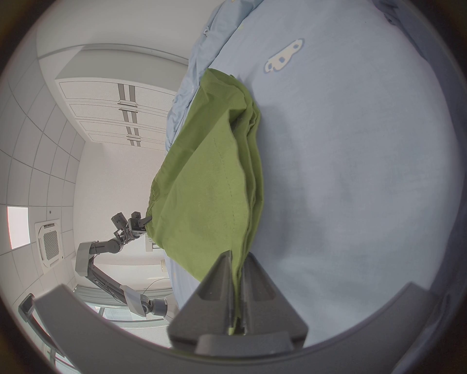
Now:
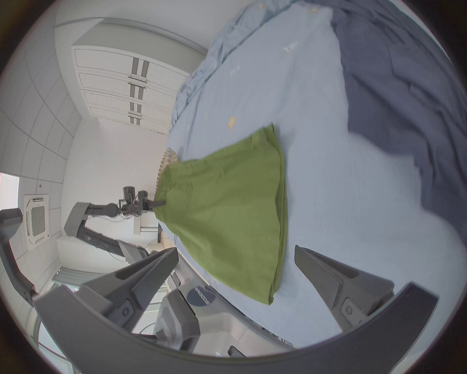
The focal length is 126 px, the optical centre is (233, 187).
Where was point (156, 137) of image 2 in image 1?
[158, 156]
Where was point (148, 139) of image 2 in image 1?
[151, 158]
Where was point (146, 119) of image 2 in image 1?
[145, 140]
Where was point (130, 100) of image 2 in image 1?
[126, 124]
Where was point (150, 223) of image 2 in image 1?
hidden
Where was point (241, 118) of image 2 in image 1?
hidden
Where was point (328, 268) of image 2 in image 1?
on the gripper
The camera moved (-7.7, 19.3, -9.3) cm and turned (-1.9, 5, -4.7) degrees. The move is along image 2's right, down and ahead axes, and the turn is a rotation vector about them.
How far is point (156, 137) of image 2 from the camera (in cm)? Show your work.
Match in image 1: (158, 156)
Lens distortion: too large to triangulate
Depth ≈ 237.3 cm
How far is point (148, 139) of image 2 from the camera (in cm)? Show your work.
Match in image 1: (151, 158)
Lens distortion: too large to triangulate
Depth ≈ 235.1 cm
